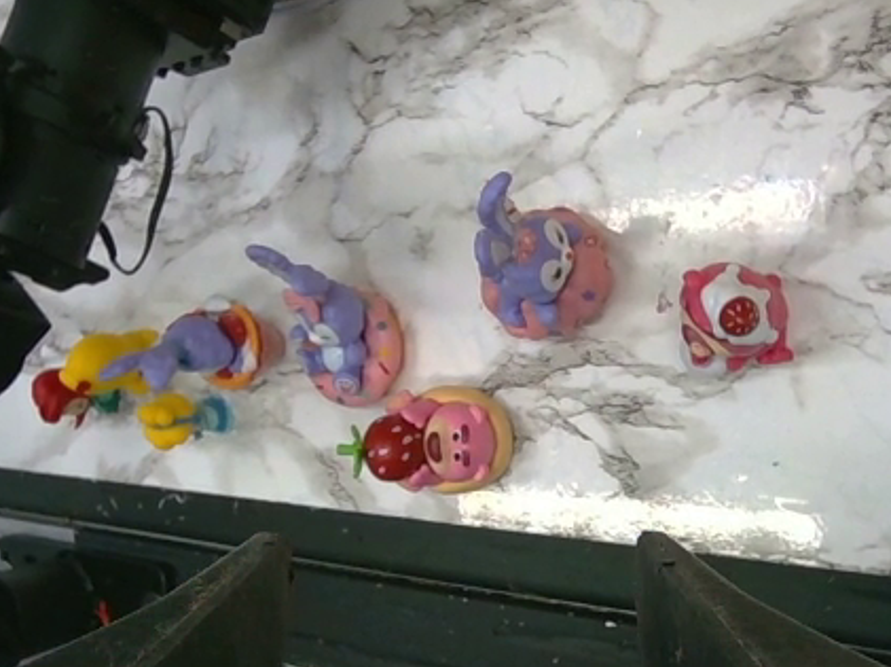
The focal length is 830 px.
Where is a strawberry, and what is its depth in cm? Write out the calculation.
Location: (392, 445)
Endpoints: (355, 464), (421, 435)
Size in the image = √((421 - 355)² + (464 - 435)²) = 72 px
True size ≈ 3.4 cm
Depth = focal length × true size / size in the image = 830 × 3.4 / 72 = 39.2 cm
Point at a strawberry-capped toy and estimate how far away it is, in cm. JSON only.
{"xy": [735, 314], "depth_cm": 27.8}
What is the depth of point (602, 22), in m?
0.354
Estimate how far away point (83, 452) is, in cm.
58.5
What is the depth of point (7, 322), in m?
0.337
